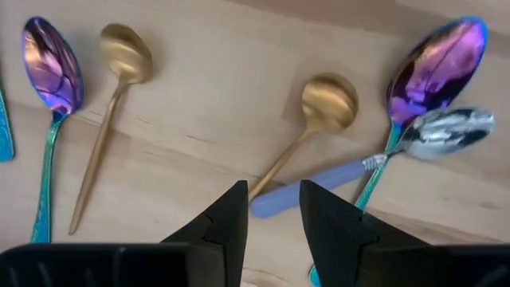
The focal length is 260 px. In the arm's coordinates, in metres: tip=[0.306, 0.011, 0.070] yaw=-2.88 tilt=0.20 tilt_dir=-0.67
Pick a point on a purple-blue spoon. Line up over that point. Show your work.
Purple-blue spoon: at (438, 68)
Going straight down, the gripper lands at: (281, 148)
Error right in the picture ≈ 0.091 m
Error up in the picture ≈ 0.053 m
Picture right, in the arm's axes = (cos(yaw), sin(yaw)) = (cos(-2.88), sin(-2.88)) = (-0.966, -0.259)
Picture up, in the arm's axes = (-sin(yaw), cos(yaw)) = (0.259, -0.966)
Move = error right · picture right + error up · picture up = 0.091 · (-0.966, -0.259) + 0.053 · (0.259, -0.966) = (-0.074, -0.075) m
Target = tip + move = (0.306, 0.011) + (-0.074, -0.075) = (0.232, -0.064) m
Length of the move = √((-0.074)² + (-0.075)²) = 0.105 m
Already lined up (within 0.02 m)? 0.105 ≥ 0.02, so no
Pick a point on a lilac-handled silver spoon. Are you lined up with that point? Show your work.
Lilac-handled silver spoon: at (446, 131)
Going straight down, the gripper lands at: (281, 148)
Error right in the picture ≈ 0.103 m
Error up in the picture ≈ 0.016 m
Picture right, in the arm's axes = (cos(yaw), sin(yaw)) = (cos(-2.88), sin(-2.88)) = (-0.966, -0.259)
Picture up, in the arm's axes = (-sin(yaw), cos(yaw)) = (0.259, -0.966)
Move = error right · picture right + error up · picture up = 0.103 · (-0.966, -0.259) + 0.016 · (0.259, -0.966) = (-0.095, -0.042) m
Target = tip + move = (0.306, 0.011) + (-0.095, -0.042) = (0.211, -0.031) m
Length of the move = √((-0.095)² + (-0.042)²) = 0.104 m
Lined up (within 0.02 m)? 0.104 ≥ 0.02, so no
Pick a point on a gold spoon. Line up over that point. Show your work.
Gold spoon: at (328, 100)
Going straight down, the gripper lands at: (281, 148)
Error right in the picture ≈ 0.031 m
Error up in the picture ≈ 0.033 m
Picture right, in the arm's axes = (cos(yaw), sin(yaw)) = (cos(-2.88), sin(-2.88)) = (-0.966, -0.259)
Picture up, in the arm's axes = (-sin(yaw), cos(yaw)) = (0.259, -0.966)
Move = error right · picture right + error up · picture up = 0.031 · (-0.966, -0.259) + 0.033 · (0.259, -0.966) = (-0.021, -0.040) m
Target = tip + move = (0.306, 0.011) + (-0.021, -0.040) = (0.285, -0.029) m
Length of the move = √((-0.021)² + (-0.040)²) = 0.045 m
Already lined up (within 0.02 m)? 0.045 ≥ 0.02, so no
